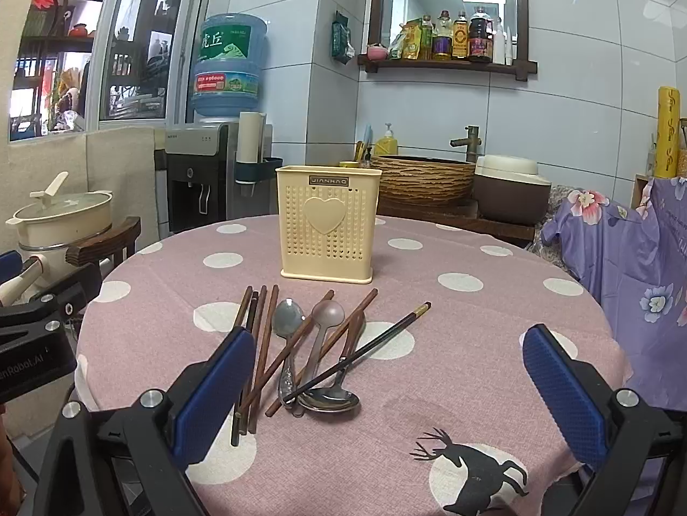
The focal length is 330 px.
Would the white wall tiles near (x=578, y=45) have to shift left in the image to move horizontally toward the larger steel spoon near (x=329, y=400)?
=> Yes
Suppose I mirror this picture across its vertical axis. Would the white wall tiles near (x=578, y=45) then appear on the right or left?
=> Left
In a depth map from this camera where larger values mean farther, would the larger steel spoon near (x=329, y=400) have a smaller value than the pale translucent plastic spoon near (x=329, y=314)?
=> Yes
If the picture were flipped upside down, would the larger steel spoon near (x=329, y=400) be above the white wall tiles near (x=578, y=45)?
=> Yes
